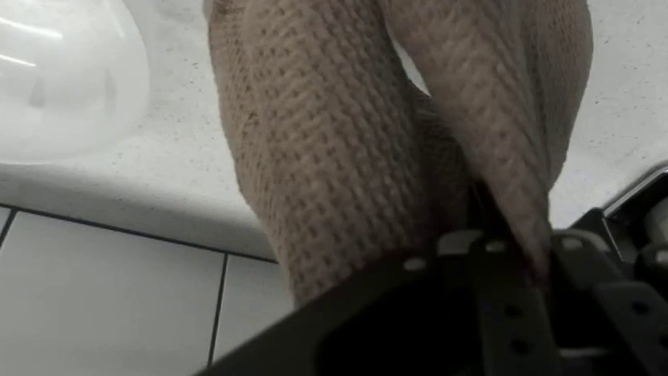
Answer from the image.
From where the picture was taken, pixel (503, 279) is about 4 inches away.
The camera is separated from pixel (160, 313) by 23 inches.
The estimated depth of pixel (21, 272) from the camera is 22 inches.
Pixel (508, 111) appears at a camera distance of 5 inches.
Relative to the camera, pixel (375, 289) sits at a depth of 4 inches.
